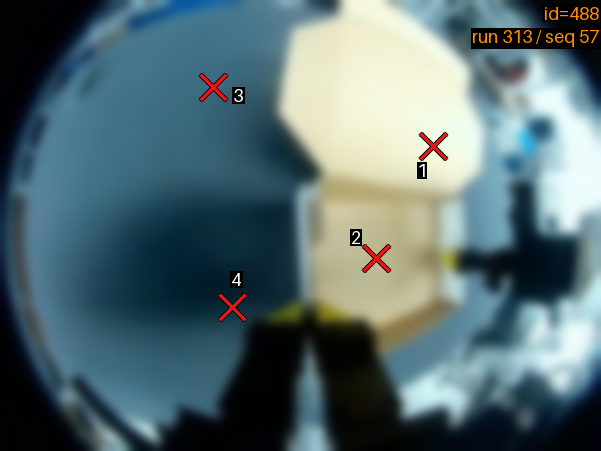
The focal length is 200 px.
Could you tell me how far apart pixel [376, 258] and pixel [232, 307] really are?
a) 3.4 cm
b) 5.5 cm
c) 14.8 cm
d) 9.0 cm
c

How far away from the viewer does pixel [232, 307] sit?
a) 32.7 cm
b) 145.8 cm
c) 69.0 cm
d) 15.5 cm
d

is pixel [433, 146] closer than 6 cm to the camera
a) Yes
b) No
b

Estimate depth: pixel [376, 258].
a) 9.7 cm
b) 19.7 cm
b

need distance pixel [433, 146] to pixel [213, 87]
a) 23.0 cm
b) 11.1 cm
a

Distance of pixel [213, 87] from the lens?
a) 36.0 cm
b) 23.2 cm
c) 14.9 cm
c

